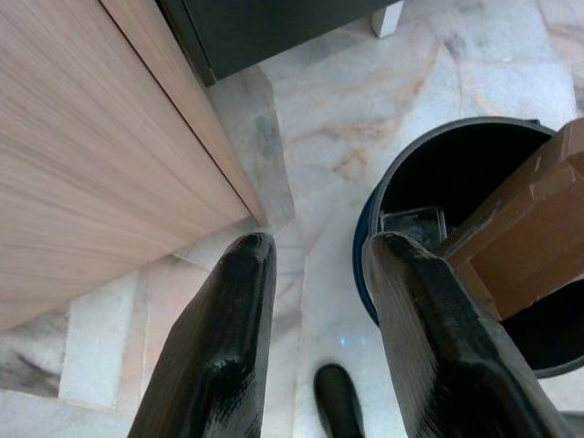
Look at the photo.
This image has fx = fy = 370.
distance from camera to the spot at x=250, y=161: 73.0 centimeters
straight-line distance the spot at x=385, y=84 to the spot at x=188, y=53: 45.5 centimeters
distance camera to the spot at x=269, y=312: 7.7 centimeters
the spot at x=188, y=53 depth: 44.6 centimeters
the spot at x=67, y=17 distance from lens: 15.7 centimeters
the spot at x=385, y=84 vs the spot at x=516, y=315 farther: the spot at x=385, y=84
